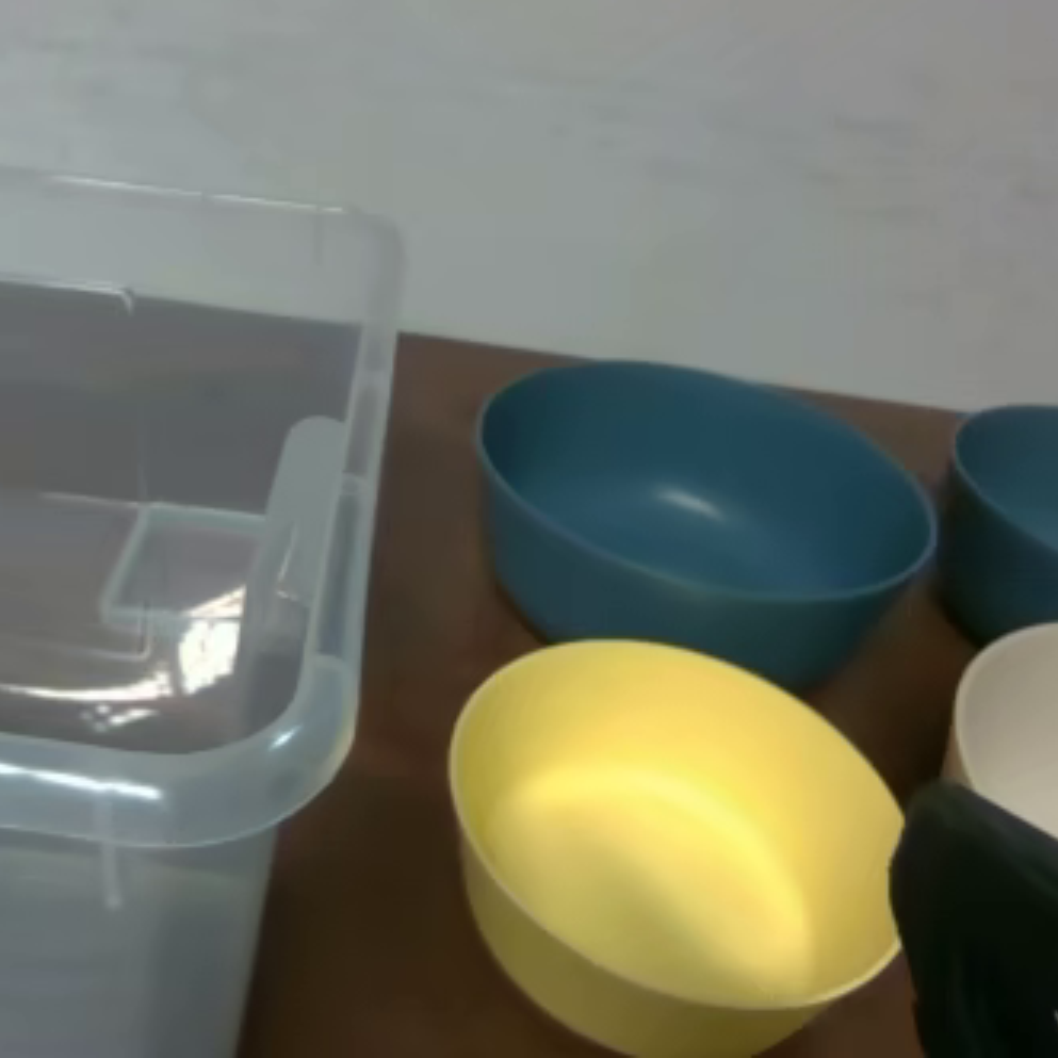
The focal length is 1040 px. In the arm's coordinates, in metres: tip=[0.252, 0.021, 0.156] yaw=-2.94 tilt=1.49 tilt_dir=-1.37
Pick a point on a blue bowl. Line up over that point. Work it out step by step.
Blue bowl: at (707, 525)
Going straight down, the gripper lands: below the image
Gap right in the image ~ 0.152 m
Gap up in the image ~ 0.330 m
Image right, in the arm's axes = (cos(yaw), sin(yaw)) = (cos(-2.94), sin(-2.94)) = (-0.980, -0.200)
Image up, in the arm's axes = (-sin(yaw), cos(yaw)) = (0.200, -0.980)
Move = gap right * image right + gap up * image up = 0.152 * (-0.980, -0.200) + 0.330 * (0.200, -0.980) = (-0.083, -0.354) m
Target = tip + move = (0.252, 0.021) + (-0.083, -0.354) = (0.169, -0.333) m
Distance to move = sqrt((-0.083)**2 + (-0.354)**2) = 0.364 m
Lined up before moving (within 0.02 m)? 0.364 >= 0.02, so no
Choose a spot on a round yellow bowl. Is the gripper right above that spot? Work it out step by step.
Round yellow bowl: at (682, 819)
Going straight down, the gripper lands: below the image
Gap right in the image ~ 0.101 m
Gap up in the image ~ 0.163 m
Image right, in the arm's axes = (cos(yaw), sin(yaw)) = (cos(-2.94), sin(-2.94)) = (-0.980, -0.200)
Image up, in the arm's axes = (-sin(yaw), cos(yaw)) = (0.200, -0.980)
Move = gap right * image right + gap up * image up = 0.101 * (-0.980, -0.200) + 0.163 * (0.200, -0.980) = (-0.066, -0.180) m
Target = tip + move = (0.252, 0.021) + (-0.066, -0.180) = (0.186, -0.159) m
Distance to move = sqrt((-0.066)**2 + (-0.180)**2) = 0.192 m
Lined up (within 0.02 m)? 0.192 >= 0.02, so no
